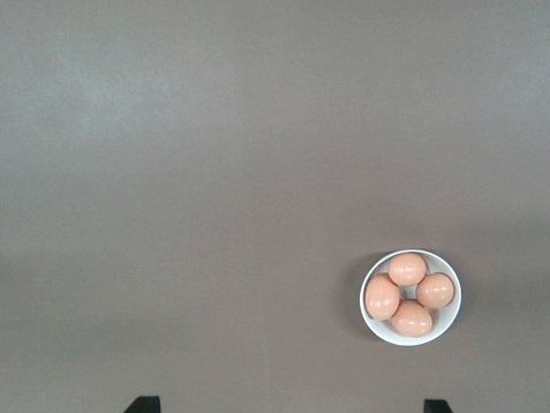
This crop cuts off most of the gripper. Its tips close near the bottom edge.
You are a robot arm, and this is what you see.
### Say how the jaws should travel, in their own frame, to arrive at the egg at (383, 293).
81 millimetres right, 36 millimetres down and 351 millimetres forward

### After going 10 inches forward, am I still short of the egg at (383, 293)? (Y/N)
Y

